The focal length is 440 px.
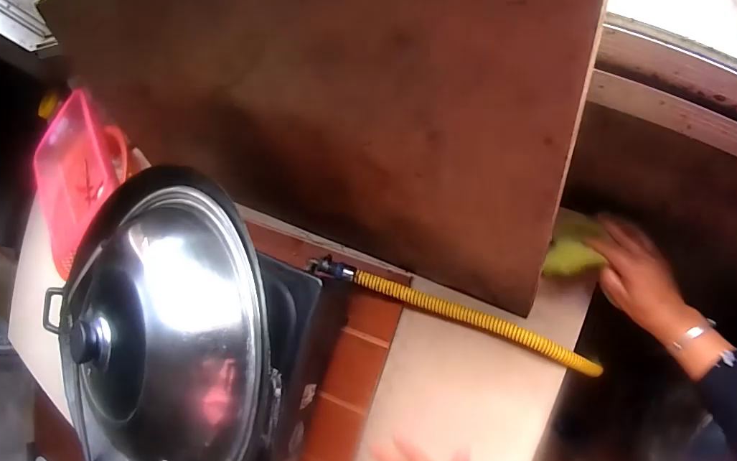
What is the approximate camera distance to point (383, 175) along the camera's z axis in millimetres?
412

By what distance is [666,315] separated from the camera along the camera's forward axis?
1.189 ft

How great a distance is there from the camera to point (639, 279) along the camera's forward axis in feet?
1.27

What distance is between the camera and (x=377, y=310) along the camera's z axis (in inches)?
23.10

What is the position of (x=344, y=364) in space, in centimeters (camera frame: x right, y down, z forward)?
(-3.8, 18.1, 59.2)

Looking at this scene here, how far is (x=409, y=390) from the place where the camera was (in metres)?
0.56

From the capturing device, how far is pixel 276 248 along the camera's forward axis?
0.67 meters

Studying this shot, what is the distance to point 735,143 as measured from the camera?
0.24m

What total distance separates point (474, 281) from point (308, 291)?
0.665ft

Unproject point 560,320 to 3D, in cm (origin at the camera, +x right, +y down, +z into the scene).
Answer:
(24.3, 11.3, 51.6)

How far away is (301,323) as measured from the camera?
50.6 centimetres

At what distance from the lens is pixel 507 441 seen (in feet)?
1.60

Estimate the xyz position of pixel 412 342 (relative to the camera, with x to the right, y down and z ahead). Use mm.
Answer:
(57, 148, 576)
